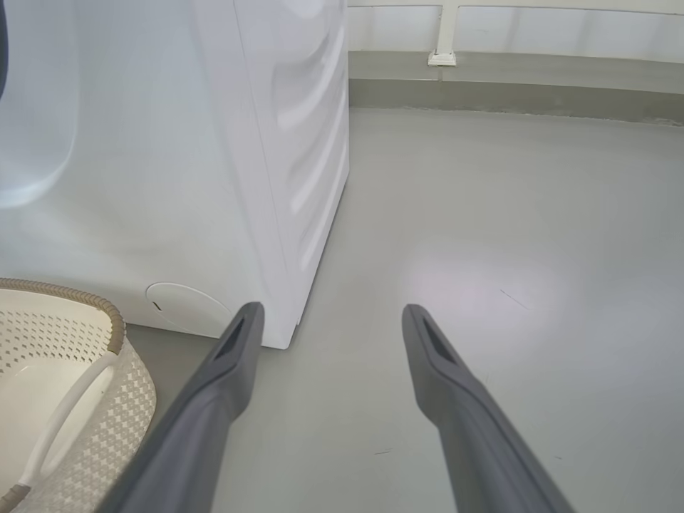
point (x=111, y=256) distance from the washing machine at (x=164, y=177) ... 145 millimetres
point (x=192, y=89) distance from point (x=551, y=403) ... 441 millimetres
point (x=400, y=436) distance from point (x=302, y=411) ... 106 millimetres
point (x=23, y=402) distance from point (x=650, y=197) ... 996 millimetres
